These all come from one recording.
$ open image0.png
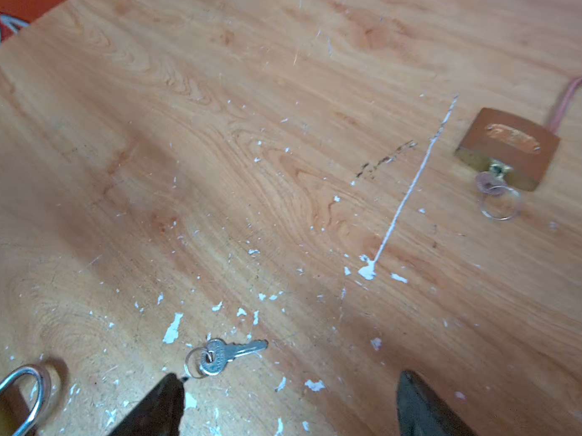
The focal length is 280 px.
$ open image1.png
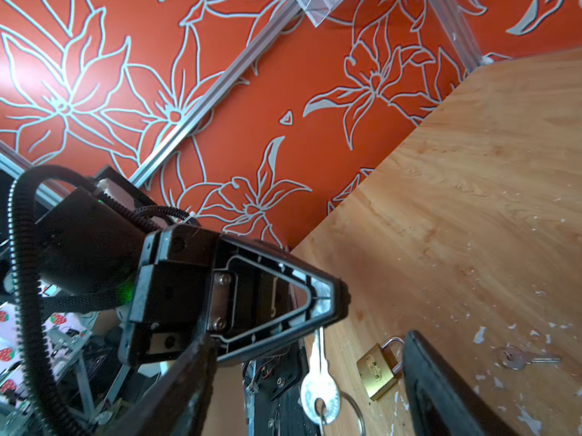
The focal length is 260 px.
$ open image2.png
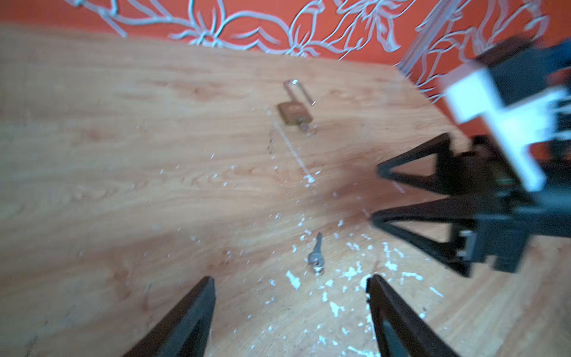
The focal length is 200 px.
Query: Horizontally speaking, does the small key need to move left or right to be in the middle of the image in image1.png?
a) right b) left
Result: b
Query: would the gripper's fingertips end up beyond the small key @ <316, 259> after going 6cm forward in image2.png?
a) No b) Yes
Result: a
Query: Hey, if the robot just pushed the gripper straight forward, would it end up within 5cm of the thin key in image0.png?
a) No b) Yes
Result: a
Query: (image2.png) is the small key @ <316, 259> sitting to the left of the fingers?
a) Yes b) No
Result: b
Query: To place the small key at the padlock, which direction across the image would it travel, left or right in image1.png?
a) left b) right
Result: a
